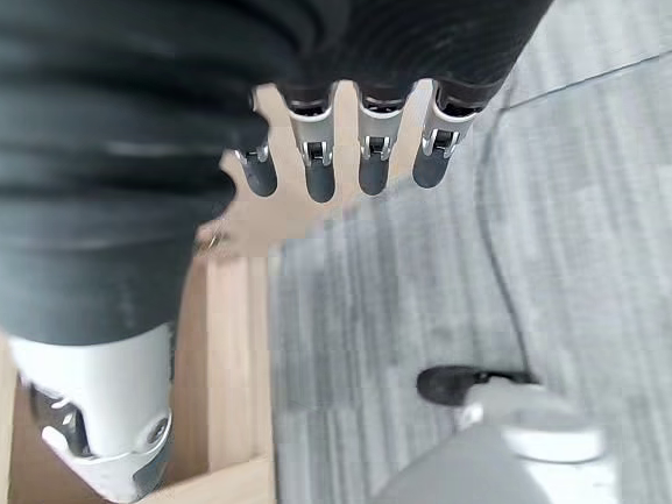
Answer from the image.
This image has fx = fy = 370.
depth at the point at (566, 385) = 574 mm
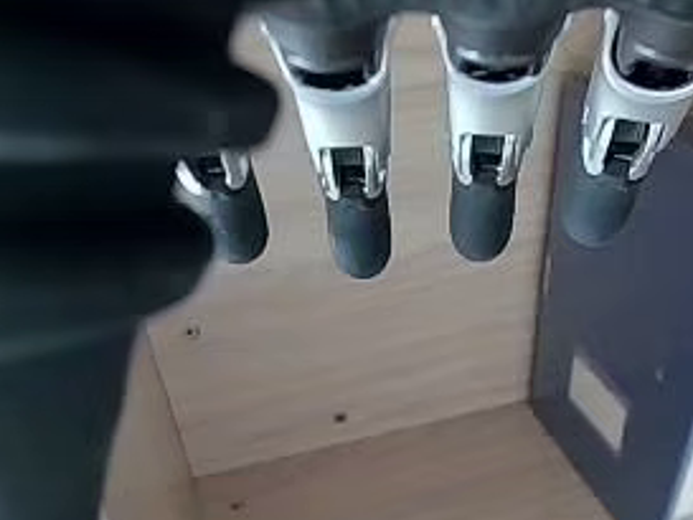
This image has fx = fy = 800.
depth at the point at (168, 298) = 66 mm
